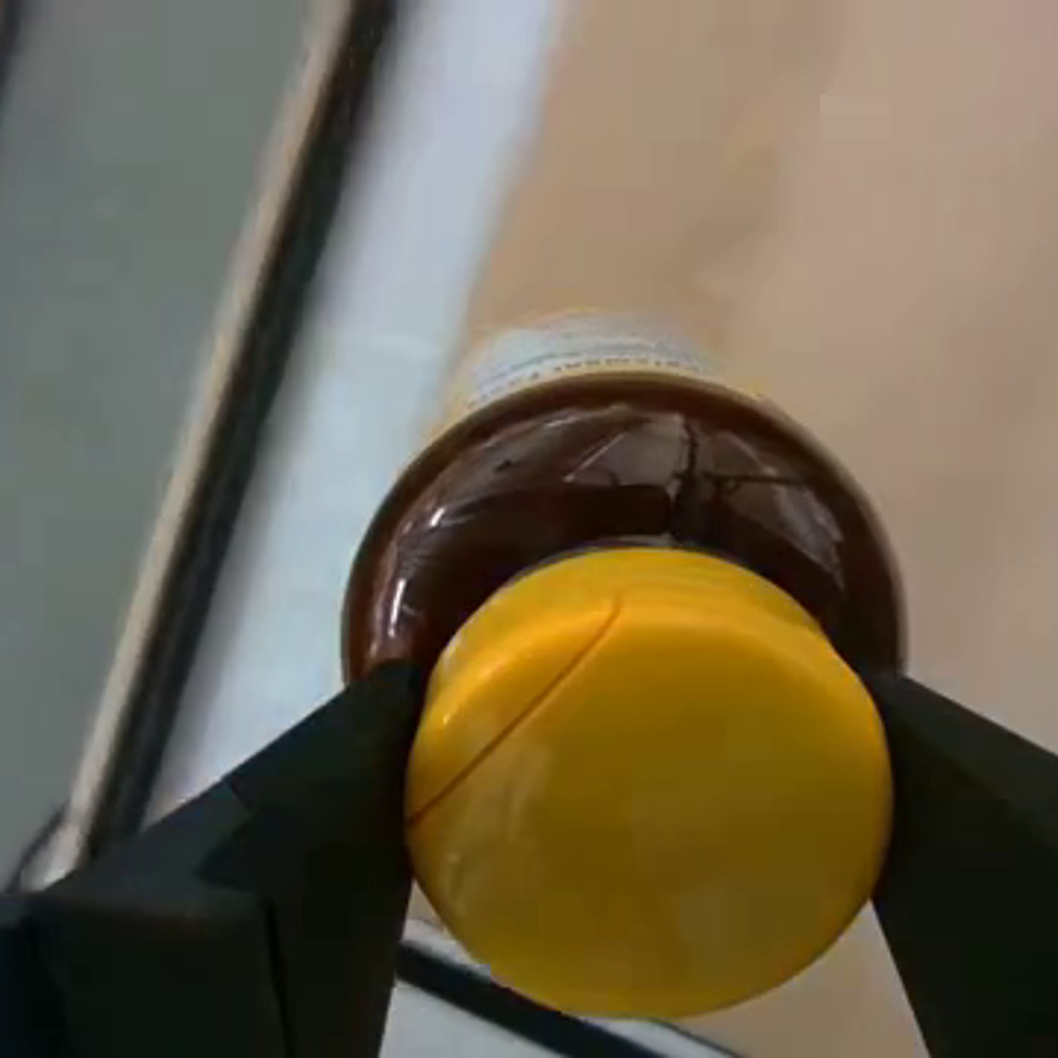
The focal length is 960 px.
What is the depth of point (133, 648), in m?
0.49
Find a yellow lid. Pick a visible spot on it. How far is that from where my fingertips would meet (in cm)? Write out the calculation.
Where the fingertips would meet: pixel (634, 704), depth ≈ 11.0 cm
Yellow lid: pixel (650, 762), depth ≈ 8.4 cm
Forward = object depth - fingertip depth = 8.4 - 11.0 = -2.6 cm
Right of the fingertips ≈ -0.1 cm
Down from the fingertips ≈ 0.1 cm
Distance = √(forward² + right² + down²) = √((-2.6)² + (-0.1)² + 0.1²) = 2.6 cm
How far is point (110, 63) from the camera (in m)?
1.69
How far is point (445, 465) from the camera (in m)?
0.12
